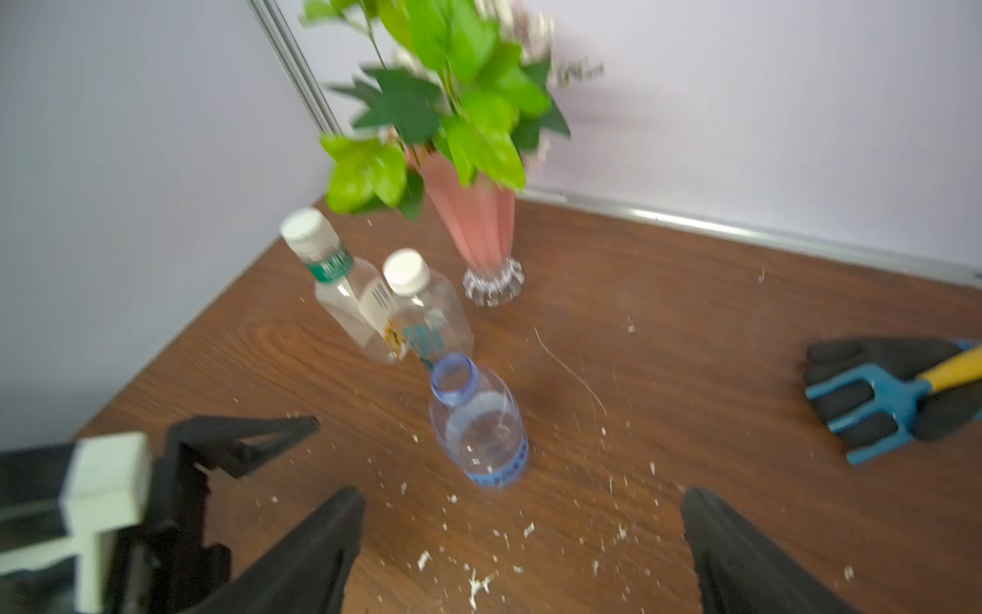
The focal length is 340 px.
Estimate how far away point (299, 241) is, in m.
0.317
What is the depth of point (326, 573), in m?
0.079
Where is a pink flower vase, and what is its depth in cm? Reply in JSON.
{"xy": [475, 210], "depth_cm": 36.2}
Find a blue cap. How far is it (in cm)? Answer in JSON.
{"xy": [455, 397], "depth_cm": 23.0}
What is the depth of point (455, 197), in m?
0.336
